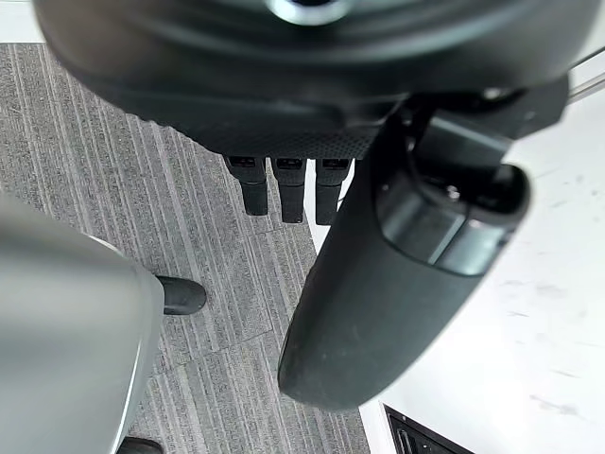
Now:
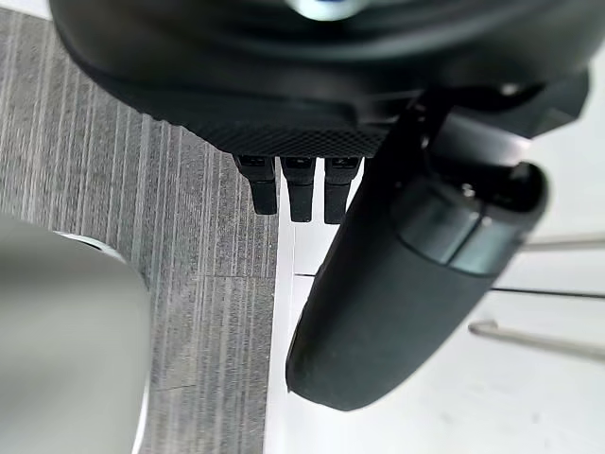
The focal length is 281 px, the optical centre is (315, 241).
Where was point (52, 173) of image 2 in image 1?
[90, 178]
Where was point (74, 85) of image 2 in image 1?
[80, 96]
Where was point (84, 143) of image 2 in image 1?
[107, 145]
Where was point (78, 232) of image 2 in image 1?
[130, 223]
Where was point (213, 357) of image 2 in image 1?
[278, 304]
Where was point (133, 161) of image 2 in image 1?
[153, 150]
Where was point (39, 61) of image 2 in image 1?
[43, 84]
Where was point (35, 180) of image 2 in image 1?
[78, 188]
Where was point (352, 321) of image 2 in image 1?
on the gripper
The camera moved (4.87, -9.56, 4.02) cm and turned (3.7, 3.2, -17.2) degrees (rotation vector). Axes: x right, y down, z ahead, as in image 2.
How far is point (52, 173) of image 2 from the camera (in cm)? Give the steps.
In image 1: (90, 178)
Lens distortion: small
Corrected for the turn = (90, 178) rotated by (-3.7, -3.2, 17.2) degrees = (96, 127)
Disparity in y = 127 - 173 = -46 px
Pixels from centre = 127 - 241 = -114 px
Depth = (focal length * move down - pixels from centre * move ahead) / disparity = (281 * (-9.56) - (-114) * 4.02) / (-46) = (-2686.36 - (-458.28)) / (-46) = -2228.08 / (-46) = 48.4 cm
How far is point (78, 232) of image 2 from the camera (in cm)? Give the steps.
In image 1: (130, 223)
Lens distortion: small
Corrected for the turn = (130, 223) rotated by (-3.7, -3.2, 17.2) degrees = (120, 183)
Disparity in y = 183 - 232 = -49 px
Pixels from centre = 183 - 241 = -58 px
Depth = (focal length * move down - pixels from centre * move ahead) / disparity = (281 * (-9.56) - (-58) * 4.02) / (-49) = (-2686.36 - (-233.16)) / (-49) = -2453.2 / (-49) = 50.1 cm
